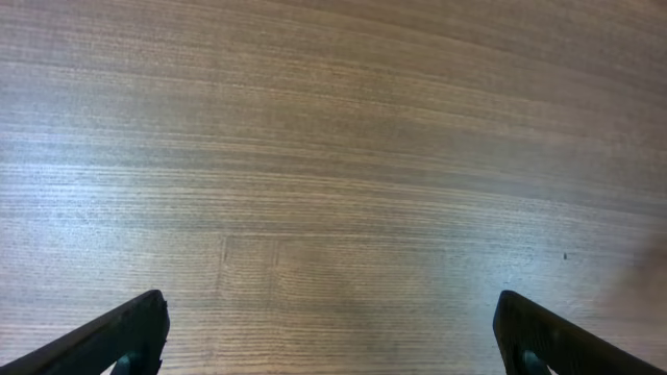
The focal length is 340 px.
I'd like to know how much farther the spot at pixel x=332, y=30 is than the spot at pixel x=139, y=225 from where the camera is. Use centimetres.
Approx. 4.8 cm
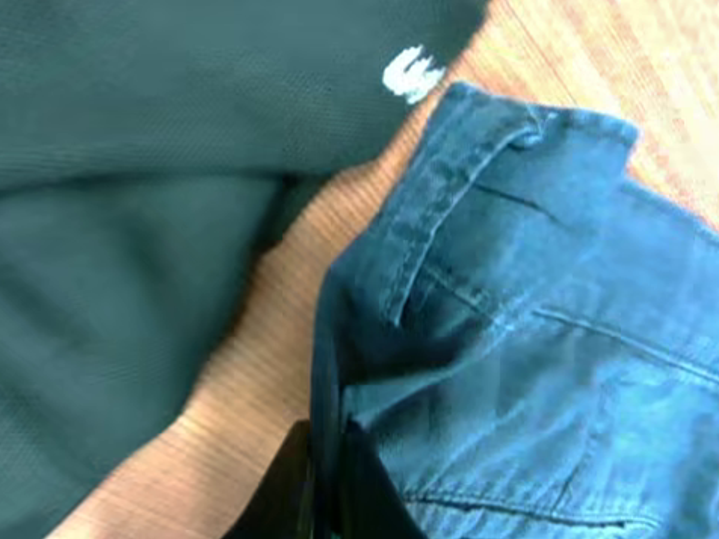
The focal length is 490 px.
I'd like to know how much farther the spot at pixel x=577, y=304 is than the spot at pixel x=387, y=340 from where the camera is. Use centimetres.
Approx. 2.8 cm
